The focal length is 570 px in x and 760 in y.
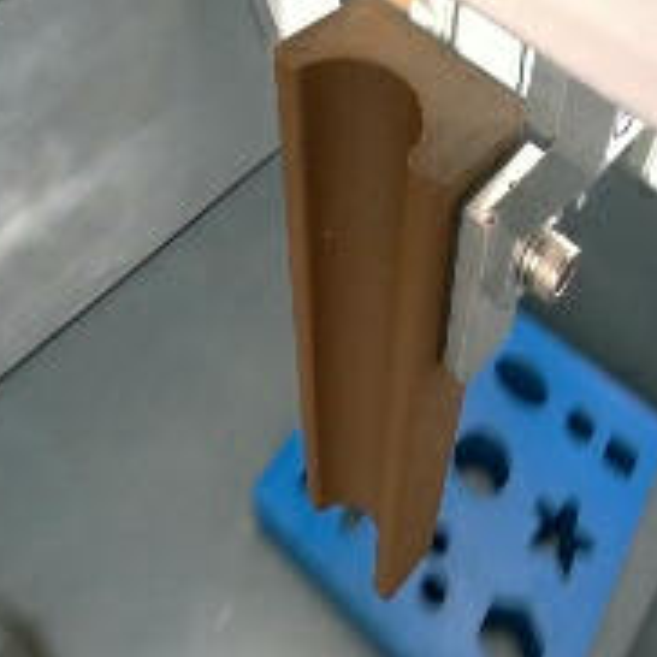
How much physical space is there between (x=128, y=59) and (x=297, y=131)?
1.652 ft

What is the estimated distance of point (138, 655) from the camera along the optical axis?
40.0 cm

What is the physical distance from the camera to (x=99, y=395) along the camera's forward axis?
0.51 meters

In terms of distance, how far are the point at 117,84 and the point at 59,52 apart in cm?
5.1

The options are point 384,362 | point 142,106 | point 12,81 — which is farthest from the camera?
point 142,106

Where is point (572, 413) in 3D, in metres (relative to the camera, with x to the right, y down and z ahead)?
(0.189, 0.049, 0.422)

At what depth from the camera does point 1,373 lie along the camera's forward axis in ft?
1.68

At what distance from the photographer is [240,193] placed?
618mm

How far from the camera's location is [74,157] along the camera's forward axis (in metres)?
0.55

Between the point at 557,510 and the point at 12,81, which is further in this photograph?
the point at 12,81

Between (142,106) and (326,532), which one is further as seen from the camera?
(142,106)

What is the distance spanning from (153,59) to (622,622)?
56.6cm

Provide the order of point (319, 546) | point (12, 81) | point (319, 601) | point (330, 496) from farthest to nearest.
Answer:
point (12, 81) > point (319, 601) > point (319, 546) > point (330, 496)

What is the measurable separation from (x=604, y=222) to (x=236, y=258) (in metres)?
0.34

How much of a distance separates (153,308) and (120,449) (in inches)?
4.46

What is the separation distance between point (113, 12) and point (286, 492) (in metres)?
0.40

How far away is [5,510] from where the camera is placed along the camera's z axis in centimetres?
45.7

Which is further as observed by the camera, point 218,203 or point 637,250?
point 218,203

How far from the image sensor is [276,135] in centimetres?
64.2

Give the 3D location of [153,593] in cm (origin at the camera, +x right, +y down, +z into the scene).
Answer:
(-13.0, 14.9, 42.0)

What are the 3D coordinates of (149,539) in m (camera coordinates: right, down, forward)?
(-0.138, 0.124, 0.440)

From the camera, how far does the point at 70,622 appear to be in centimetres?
41.3

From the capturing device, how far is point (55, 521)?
45.1cm
